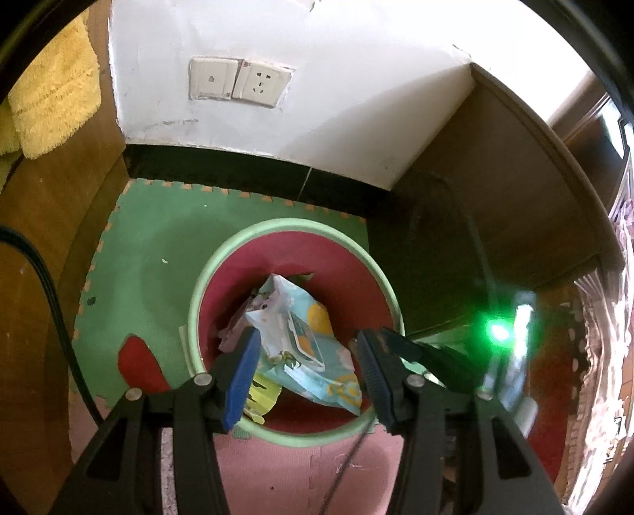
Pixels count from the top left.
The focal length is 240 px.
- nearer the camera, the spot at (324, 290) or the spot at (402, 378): the spot at (402, 378)
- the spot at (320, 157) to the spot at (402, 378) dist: 509 mm
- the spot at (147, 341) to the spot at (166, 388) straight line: 100 mm
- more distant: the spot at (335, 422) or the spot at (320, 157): the spot at (320, 157)
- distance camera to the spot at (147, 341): 391 mm
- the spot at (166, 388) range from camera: 357 mm
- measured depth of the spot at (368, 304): 328 mm
